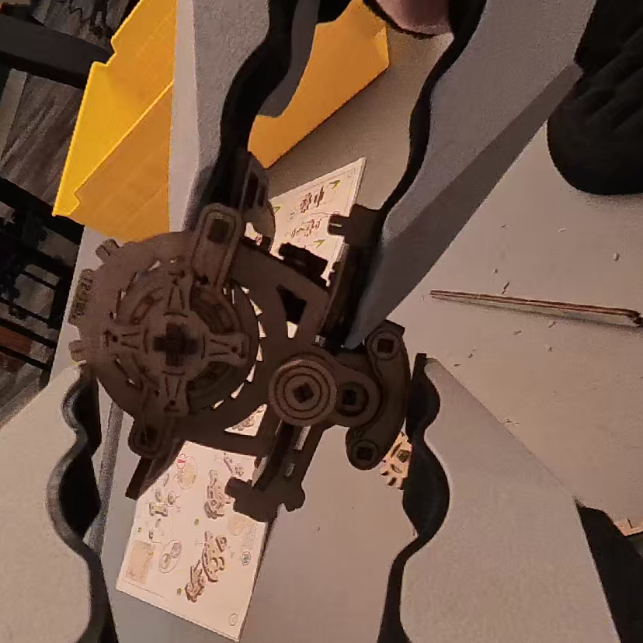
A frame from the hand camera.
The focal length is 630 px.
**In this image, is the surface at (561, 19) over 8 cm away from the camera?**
yep

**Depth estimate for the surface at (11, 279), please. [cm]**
239.4 cm

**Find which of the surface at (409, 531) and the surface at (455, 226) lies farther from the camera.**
the surface at (409, 531)

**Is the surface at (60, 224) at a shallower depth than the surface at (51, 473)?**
nope

